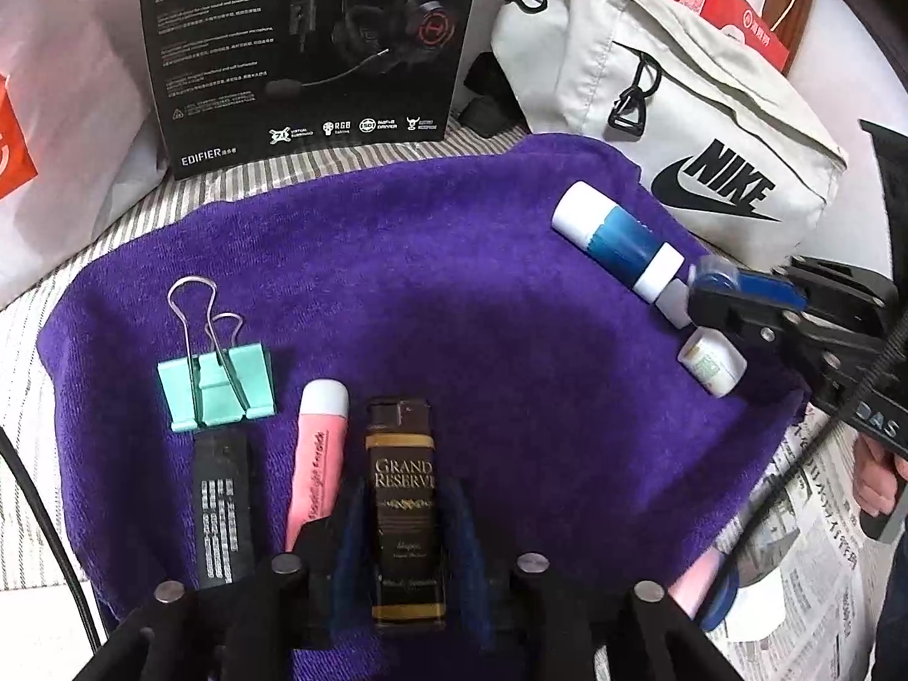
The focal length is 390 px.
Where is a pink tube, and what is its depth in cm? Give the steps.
Pixel: (324, 398)
Opposite edges: (295, 463), (342, 468)
Apparent size = √((342 − 295)² + (468 − 463)²) = 47 px
Real size ≈ 1.5 cm
Distance from the camera = focal length × real size ÷ apparent size = 390 × 1.5 ÷ 47 = 12.4 cm
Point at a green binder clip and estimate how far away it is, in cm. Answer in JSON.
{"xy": [221, 386], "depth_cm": 12.6}
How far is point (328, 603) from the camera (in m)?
0.070
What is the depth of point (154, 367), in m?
0.135
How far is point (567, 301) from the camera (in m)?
0.181
